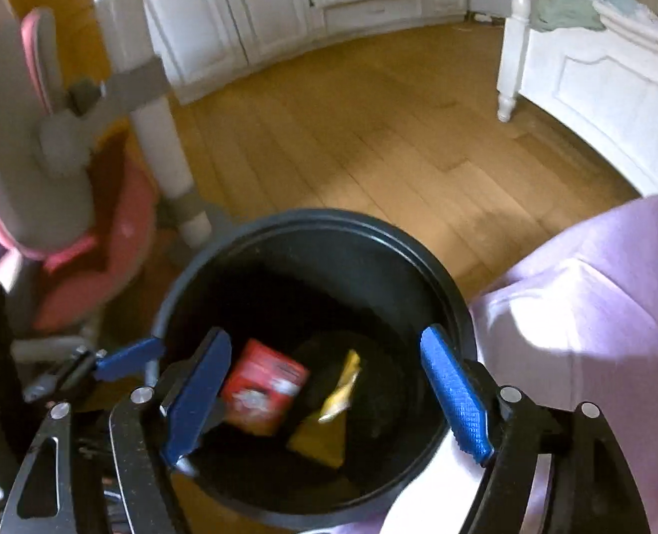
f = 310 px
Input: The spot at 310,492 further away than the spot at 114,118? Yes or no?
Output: No.
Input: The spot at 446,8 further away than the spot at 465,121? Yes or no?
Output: Yes.
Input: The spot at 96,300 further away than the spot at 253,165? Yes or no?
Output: No.
